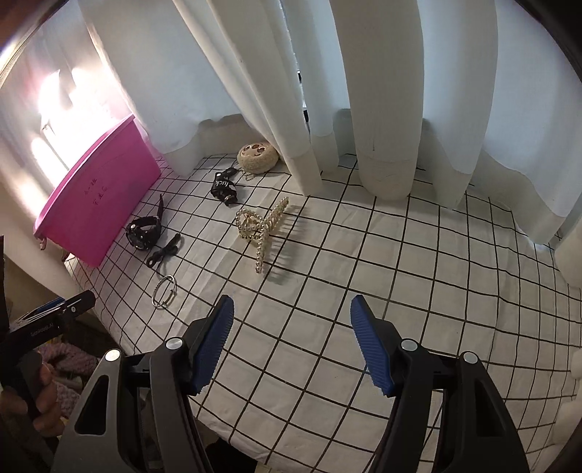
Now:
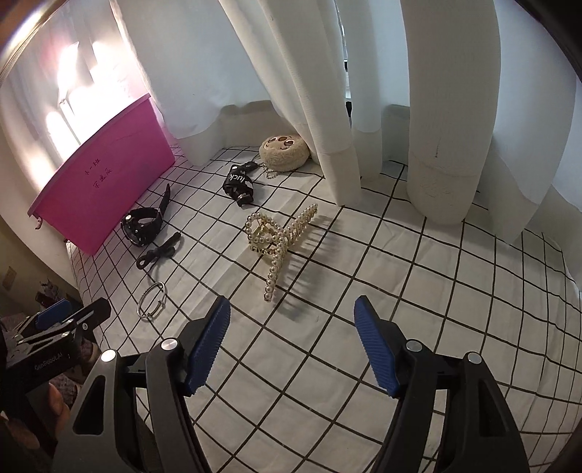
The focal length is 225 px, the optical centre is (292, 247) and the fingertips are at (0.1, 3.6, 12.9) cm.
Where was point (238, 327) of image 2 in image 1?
[239, 297]
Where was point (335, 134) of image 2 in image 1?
[295, 142]
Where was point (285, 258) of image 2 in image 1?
[268, 241]
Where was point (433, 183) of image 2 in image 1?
[375, 170]
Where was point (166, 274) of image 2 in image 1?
[173, 268]
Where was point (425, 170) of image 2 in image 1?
[368, 161]
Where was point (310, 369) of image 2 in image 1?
[297, 318]
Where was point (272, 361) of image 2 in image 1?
[268, 316]
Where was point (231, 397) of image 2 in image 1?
[240, 351]
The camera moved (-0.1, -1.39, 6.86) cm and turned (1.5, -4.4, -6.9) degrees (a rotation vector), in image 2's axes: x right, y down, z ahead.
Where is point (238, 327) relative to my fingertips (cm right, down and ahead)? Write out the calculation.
Match in image 1: (239, 297)
Lens distortion: too large to triangulate
Depth ≈ 19.1 cm
Right of the camera ≈ -4.9 cm
Down from the camera ≈ 7.3 cm
Offset = (right, down, depth) − fingertips = (-4.9, 7.3, 19.1) − (0.1, 3.6, 12.9) = (-5.0, 3.7, 6.2) cm
Between the fingers? no
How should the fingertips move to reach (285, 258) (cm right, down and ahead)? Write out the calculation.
Match in image 1: (268, 241)
Lens distortion: small
Corrected for the turn = (268, 241) rotated by (-1.5, 4.4, 6.9) degrees = (286, 245)
Parallax in y = 245 − 258 = -13 px
Pixels from centre = 245 − 247 = -2 px
Depth = (focal length × move down − pixels from centre × move ahead) ÷ parallax = (225 × (-1.39) − (-2) × 6.86) ÷ (-13) = (-312.75 − (-13.72)) ÷ (-13) = -299.03 ÷ (-13) = 23.0 cm
Right of the camera = (x − centre x) × depth ÷ focal length = (285 − 292) × 23.0 ÷ 225 = -0.7 cm
Down from the camera = (y − centre y) × depth ÷ focal length = (258 − 247) × 23.0 ÷ 225 = 1.1 cm
Offset = (right, down, depth) − fingertips = (-0.7, 1.1, 23.0) − (0.1, 3.6, 12.9) = (-0.8, -2.5, 10.1) cm
Between the fingers? no
